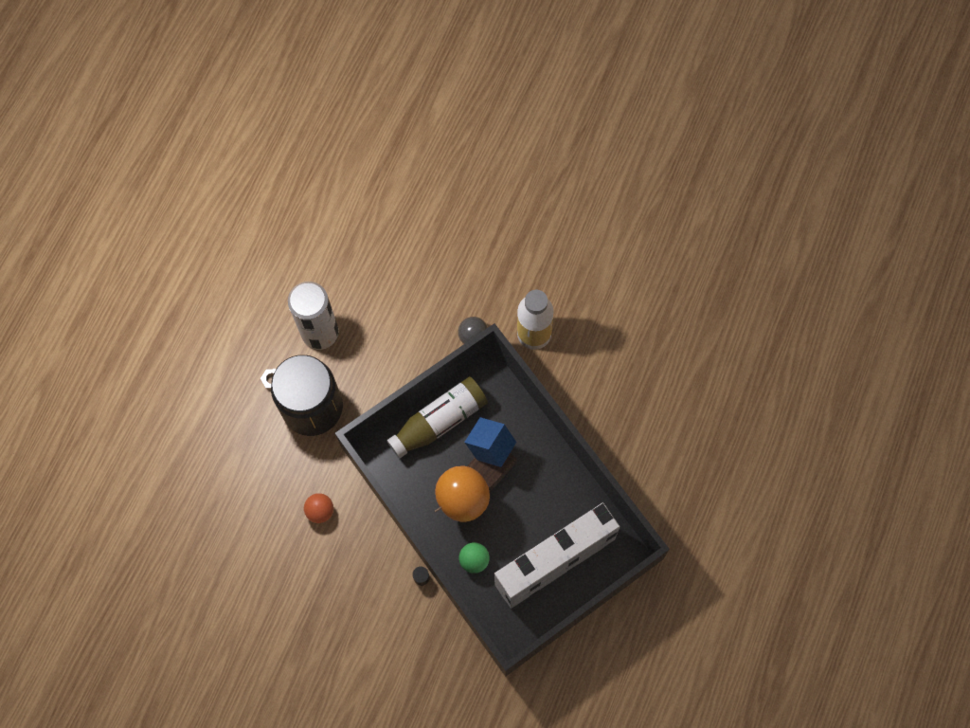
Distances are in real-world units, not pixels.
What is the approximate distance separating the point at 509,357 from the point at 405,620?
376 mm

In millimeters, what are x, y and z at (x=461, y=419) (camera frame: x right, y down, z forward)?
(-31, 75, 1905)

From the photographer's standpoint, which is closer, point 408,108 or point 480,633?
point 480,633

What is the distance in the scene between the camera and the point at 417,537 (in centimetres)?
181.1

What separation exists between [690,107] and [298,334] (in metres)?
0.664

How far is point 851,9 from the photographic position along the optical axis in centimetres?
212.6

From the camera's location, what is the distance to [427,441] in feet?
6.210

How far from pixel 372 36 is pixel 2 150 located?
1.877 ft

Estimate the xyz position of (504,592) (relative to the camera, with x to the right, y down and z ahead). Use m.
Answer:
(0.025, 0.292, 1.801)

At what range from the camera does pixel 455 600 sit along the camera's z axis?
178.5 cm

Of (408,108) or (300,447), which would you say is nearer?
(300,447)

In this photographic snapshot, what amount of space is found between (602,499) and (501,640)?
0.232 meters

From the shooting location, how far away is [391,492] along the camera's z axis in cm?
190.3

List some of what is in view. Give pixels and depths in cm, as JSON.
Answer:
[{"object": "bottle", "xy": [534, 320], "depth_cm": 187.0}, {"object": "ball", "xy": [471, 328], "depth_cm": 193.2}]

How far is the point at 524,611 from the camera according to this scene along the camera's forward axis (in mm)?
1851

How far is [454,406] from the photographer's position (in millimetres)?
1894

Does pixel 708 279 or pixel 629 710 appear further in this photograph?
pixel 708 279

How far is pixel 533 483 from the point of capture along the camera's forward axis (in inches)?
74.96
